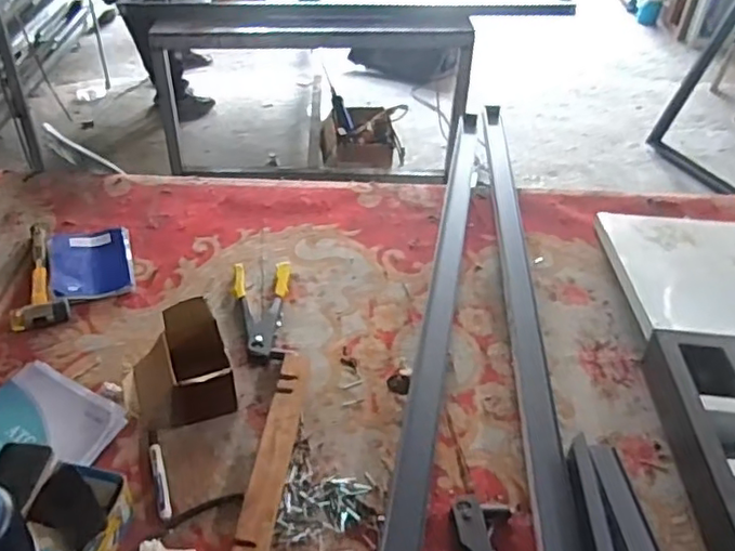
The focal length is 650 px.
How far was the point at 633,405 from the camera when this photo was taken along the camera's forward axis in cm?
105.8

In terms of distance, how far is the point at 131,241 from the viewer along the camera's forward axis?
4.086 ft

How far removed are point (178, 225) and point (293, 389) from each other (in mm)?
509

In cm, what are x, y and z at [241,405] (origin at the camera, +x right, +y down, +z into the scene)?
(-19.5, 19.8, 98.2)

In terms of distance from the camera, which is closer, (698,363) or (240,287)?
(698,363)

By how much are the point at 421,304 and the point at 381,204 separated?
318 millimetres

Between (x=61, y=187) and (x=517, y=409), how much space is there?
1.060 metres

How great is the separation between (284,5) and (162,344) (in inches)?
73.25

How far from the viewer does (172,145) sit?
2514mm

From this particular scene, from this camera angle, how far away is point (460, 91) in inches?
91.66

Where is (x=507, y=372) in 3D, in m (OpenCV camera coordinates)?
(0.217, 0.153, 1.062)

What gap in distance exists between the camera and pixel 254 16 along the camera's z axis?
2464mm

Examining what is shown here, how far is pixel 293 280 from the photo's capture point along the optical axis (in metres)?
1.185

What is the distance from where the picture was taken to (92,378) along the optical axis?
38.98 inches

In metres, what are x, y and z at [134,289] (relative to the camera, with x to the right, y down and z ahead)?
(-0.432, 0.025, 1.155)

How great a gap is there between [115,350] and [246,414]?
0.250 meters

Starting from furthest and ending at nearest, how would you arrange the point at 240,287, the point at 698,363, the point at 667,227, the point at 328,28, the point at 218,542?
the point at 328,28, the point at 667,227, the point at 240,287, the point at 698,363, the point at 218,542

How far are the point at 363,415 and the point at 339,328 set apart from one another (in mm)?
178

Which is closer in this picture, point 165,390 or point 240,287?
point 165,390

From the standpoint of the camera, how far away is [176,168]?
2.564 m

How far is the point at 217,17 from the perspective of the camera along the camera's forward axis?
7.867 feet

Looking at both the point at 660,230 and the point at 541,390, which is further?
the point at 660,230

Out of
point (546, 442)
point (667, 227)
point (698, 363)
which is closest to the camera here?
point (546, 442)
